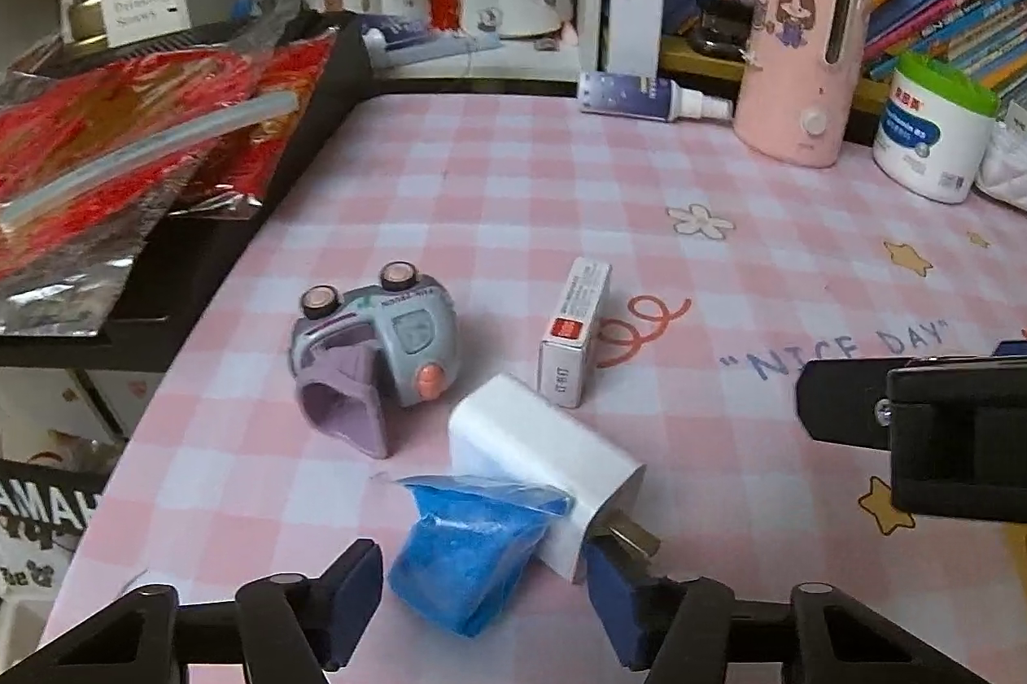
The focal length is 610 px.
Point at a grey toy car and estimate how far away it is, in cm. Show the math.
Pixel: (377, 352)
Edges: (294, 389), (458, 338)
Size in pixels = √((458 - 294)² + (389 - 338)²) = 172 px
True size ≈ 5.8 cm
Depth = focal length × true size / size in pixels = 610 × 5.8 / 172 = 20.6 cm
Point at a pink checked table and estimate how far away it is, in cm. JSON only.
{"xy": [512, 202], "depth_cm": 32.8}
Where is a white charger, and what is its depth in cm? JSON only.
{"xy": [540, 462], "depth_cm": 15.7}
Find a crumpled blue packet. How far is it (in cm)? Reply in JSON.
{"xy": [474, 551], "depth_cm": 15.2}
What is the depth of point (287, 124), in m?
0.31
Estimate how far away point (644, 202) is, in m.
0.33
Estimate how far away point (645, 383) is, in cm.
23.5
